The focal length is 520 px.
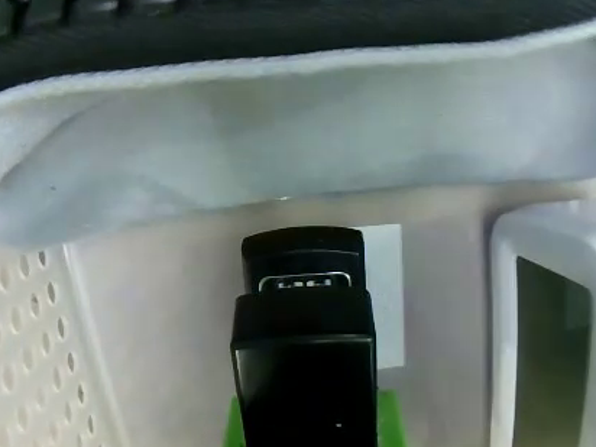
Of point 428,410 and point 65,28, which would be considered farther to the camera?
point 428,410

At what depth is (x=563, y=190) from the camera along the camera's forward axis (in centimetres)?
16.6

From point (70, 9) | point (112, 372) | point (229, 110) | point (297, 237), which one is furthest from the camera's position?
point (112, 372)

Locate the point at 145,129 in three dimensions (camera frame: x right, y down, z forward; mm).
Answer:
(-30, -19, 101)

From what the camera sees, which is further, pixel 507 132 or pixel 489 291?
pixel 489 291

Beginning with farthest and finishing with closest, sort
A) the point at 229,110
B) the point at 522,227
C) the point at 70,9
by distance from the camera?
the point at 522,227 → the point at 229,110 → the point at 70,9

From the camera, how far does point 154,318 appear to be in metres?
0.167

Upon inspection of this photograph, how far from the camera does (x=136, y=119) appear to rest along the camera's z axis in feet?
0.319

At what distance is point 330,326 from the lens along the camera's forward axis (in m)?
0.105

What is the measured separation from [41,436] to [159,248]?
7.0cm

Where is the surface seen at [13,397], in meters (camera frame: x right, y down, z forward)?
(-0.078, 0.046, 0.123)

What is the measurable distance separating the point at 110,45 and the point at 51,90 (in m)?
0.012

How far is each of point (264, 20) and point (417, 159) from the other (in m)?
0.066

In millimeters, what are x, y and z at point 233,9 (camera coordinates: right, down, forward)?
(-8, -28, 65)

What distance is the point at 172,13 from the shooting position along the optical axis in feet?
0.212

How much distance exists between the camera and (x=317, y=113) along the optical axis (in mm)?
101

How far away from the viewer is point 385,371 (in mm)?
175

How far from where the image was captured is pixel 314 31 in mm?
66

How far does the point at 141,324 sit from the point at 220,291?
0.098ft

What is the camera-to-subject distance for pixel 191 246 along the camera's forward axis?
0.164 meters

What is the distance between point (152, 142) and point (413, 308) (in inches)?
4.16

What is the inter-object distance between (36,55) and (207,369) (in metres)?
0.129
